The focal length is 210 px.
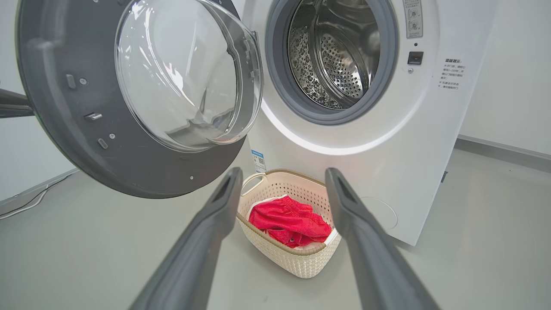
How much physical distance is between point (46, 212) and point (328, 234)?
43.69 inches

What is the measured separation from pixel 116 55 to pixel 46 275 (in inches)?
28.06

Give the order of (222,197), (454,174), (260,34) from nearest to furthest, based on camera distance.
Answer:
(222,197), (260,34), (454,174)

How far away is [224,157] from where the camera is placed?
0.479m

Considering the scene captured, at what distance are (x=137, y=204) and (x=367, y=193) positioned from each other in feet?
2.685

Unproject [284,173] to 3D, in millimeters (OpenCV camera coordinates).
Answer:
(29, 5, 641)

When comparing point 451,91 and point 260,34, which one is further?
point 260,34

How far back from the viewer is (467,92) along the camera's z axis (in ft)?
1.019

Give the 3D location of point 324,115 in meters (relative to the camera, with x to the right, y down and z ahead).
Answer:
(0.123, -0.139, 0.515)

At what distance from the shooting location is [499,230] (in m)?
0.542

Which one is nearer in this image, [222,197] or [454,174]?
[222,197]

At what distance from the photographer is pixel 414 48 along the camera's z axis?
331 millimetres

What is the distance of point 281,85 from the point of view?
0.540m

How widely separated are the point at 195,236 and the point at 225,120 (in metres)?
0.362

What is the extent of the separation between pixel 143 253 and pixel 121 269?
0.065m

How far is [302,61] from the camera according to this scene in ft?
1.878

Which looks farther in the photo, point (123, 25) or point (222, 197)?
point (123, 25)

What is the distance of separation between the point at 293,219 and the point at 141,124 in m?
0.370

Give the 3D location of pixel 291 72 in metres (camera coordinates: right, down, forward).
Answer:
(0.045, -0.261, 0.553)

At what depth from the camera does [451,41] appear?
289 millimetres

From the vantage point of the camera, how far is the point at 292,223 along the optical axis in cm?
51.8

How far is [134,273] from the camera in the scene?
563mm

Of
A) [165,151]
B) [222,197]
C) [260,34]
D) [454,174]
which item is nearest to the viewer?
[222,197]
